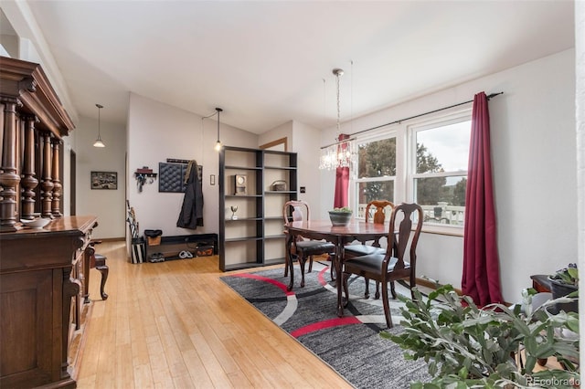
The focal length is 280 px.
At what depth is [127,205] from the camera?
5.15 metres

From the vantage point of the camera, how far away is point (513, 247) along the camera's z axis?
8.73 ft

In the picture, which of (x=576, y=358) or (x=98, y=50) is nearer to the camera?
(x=576, y=358)

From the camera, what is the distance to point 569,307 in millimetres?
1443

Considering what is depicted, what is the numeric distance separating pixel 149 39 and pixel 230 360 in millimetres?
3361

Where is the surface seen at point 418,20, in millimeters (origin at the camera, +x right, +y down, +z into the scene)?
(1027, -1423, 2285)

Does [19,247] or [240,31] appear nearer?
[19,247]

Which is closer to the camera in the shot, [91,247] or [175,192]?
[91,247]

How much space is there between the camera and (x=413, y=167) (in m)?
3.72

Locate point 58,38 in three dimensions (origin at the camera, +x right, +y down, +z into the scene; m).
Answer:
(-2.85, -1.90, 3.40)

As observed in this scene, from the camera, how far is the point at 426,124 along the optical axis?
3547mm

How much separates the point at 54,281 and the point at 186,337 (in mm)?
1045

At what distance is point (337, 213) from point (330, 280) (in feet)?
3.44

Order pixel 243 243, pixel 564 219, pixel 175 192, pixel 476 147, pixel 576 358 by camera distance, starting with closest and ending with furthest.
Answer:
pixel 576 358, pixel 564 219, pixel 476 147, pixel 243 243, pixel 175 192

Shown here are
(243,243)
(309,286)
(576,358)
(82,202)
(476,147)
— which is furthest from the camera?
(82,202)

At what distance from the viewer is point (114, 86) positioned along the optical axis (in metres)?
4.70

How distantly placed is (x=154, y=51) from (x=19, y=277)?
295 cm

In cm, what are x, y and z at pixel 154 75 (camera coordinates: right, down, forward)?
(-203, -176, 412)

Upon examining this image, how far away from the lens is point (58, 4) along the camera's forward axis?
2.75 meters

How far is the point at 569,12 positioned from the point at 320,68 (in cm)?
207

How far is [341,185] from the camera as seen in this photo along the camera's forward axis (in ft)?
15.0

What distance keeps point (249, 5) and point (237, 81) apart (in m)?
1.53

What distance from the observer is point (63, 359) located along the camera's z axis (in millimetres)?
1575
